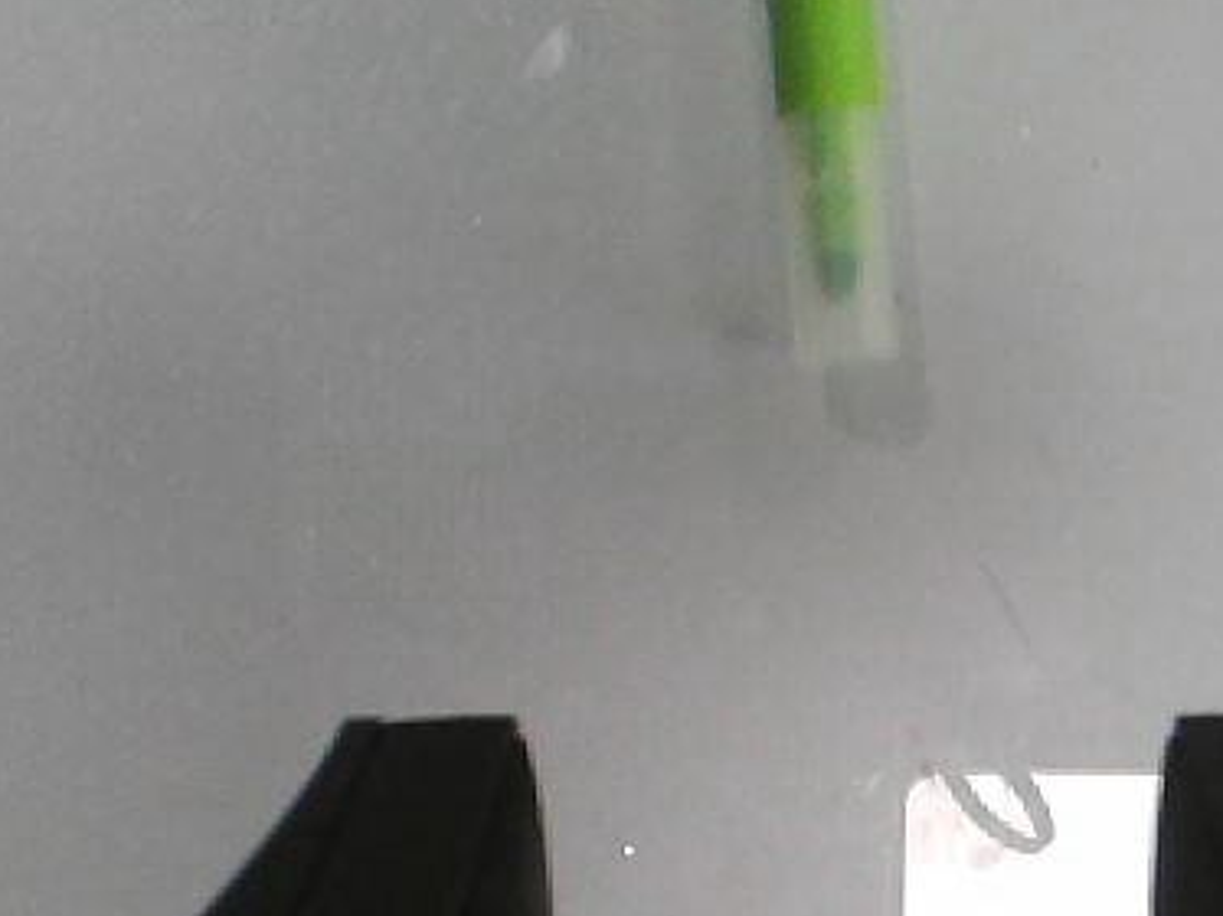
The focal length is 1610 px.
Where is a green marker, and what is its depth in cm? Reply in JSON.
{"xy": [845, 175], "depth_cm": 24.6}
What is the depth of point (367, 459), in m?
0.24
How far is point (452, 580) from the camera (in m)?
0.24
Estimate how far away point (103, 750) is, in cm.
24.0
